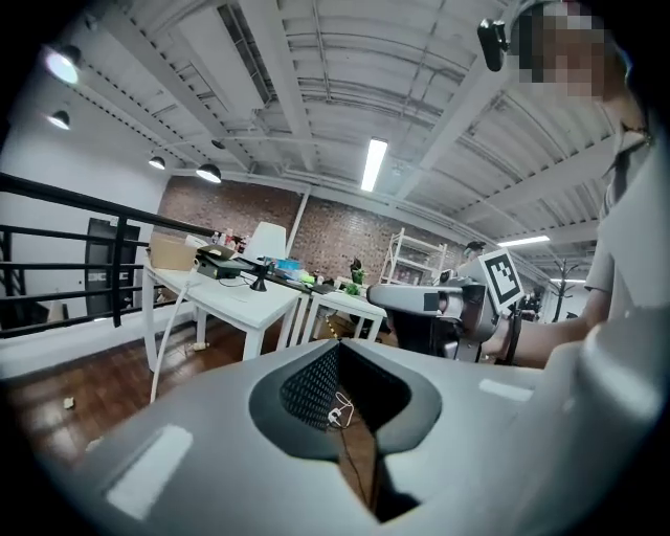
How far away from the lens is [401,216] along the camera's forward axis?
11.654 feet

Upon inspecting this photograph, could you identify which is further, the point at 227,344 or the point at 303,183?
the point at 303,183

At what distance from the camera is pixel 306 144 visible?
2350 millimetres

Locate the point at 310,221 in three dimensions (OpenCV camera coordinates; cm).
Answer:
(-59.1, -98.9, 361.1)

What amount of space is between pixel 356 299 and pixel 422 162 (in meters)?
2.03

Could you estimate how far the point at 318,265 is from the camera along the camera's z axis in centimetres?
357.5

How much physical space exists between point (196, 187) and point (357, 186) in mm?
4966

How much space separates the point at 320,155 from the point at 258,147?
1510 millimetres

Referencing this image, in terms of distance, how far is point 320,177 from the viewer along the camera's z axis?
9.961ft

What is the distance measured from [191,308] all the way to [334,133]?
3.20 meters

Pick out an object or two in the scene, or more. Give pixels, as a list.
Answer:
- broom (159,358)

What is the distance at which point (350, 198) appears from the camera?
3.59m

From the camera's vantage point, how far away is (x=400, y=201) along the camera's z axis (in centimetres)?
302.5

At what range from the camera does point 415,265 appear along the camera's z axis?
9.573 feet

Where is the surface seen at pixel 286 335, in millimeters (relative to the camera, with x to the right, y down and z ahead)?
(-349, 511, 1035)

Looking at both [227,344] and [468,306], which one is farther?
[227,344]

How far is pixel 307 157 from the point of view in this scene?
2635 millimetres

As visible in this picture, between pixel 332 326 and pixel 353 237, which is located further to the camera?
pixel 353 237
